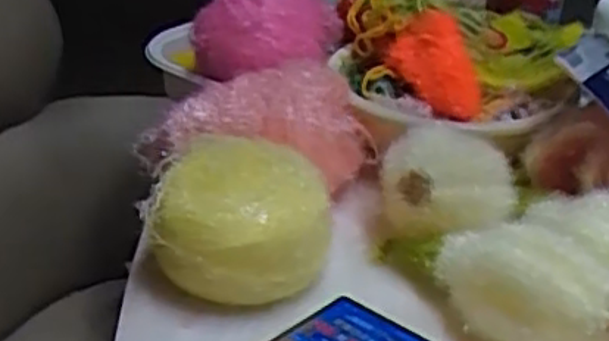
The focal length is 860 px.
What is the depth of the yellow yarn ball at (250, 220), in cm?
53.2
